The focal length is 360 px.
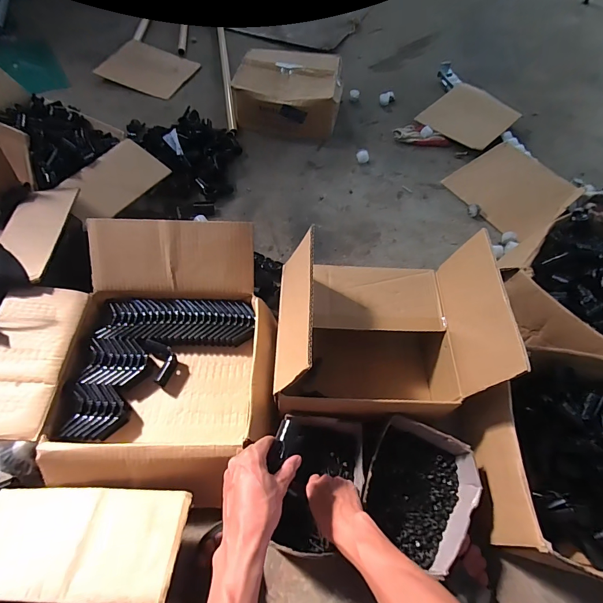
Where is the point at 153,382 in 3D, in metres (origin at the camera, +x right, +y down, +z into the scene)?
(-0.266, 0.145, 0.645)

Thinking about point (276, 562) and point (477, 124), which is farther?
point (477, 124)

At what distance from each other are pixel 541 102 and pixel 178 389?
5.053ft

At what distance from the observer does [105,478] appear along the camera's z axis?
54.4 centimetres

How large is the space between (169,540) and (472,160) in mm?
1219

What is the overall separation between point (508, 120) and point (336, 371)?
3.245 feet

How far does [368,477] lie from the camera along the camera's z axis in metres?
0.57

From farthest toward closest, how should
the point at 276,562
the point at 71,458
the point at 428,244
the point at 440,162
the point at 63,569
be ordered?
the point at 440,162
the point at 428,244
the point at 276,562
the point at 71,458
the point at 63,569

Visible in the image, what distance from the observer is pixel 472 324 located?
598 millimetres

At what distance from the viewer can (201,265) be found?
2.228 feet

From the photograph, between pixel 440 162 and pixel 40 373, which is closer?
pixel 40 373

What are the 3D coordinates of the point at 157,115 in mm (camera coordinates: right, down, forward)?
(-475, -616, 1186)

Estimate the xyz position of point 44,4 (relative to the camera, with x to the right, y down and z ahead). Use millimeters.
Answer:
(-1026, -1185, 1429)

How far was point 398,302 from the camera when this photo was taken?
27.45 inches

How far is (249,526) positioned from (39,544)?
335 millimetres

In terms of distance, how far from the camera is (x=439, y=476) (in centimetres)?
63.2

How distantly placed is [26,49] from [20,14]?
129 millimetres

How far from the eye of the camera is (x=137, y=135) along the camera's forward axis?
1097 millimetres

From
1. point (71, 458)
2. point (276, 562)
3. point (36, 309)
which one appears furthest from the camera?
point (36, 309)

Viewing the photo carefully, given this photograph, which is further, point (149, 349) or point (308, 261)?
point (149, 349)

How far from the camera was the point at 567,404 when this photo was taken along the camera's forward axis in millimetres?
607

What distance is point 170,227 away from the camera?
66.2cm

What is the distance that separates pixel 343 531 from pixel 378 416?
0.622 feet
